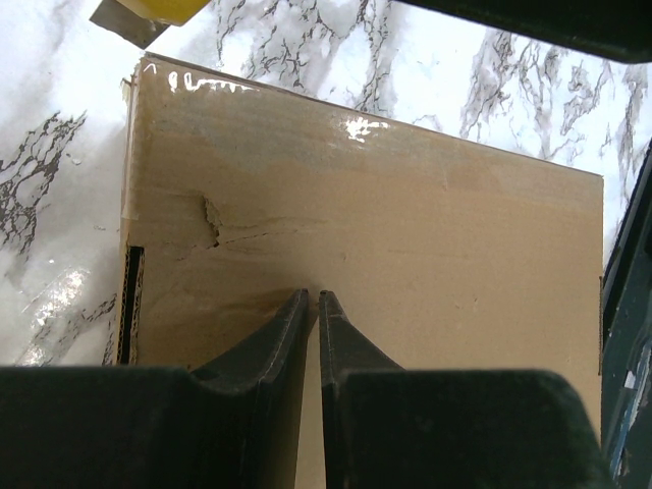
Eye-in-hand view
**Question:** The spot at (46,41) is how far from the spot at (242,216)? In metres, please. A rough figure will do. Answer in JSON.
**Answer:** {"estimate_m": 0.12}

**Question:** The spot at (131,158) is how far from the spot at (284,195)? In metres, please. A rough figure will do. Answer in JSON.
**Answer:** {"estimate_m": 0.05}

**Question:** The spot at (354,216) is how far from the spot at (59,348)? In metres, please. A rough figure will do. Answer in JSON.
**Answer:** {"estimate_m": 0.14}

**Question:** In this picture, how far from the camera is the spot at (354,216)? In metres, please. A rough figure will do. Answer in JSON.
**Answer:** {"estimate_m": 0.16}

**Question:** Range to the spot at (80,270)? In metres, please. A rough figure will do. Answer in JSON.
**Answer:** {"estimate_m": 0.17}

**Question:** Distance of the spot at (242,216) from the lens? In metres, please. A rough figure will do. Answer in JSON.
**Answer:** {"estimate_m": 0.14}

**Question:** The spot at (46,41) is how far from the camera? In metres, please. A rough figure will do. Answer in JSON.
**Answer:** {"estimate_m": 0.17}

**Question:** How much distance separates the camera from the spot at (284,195)? In metres, please. A rough figure will do. Answer in JSON.
**Answer:** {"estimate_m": 0.15}

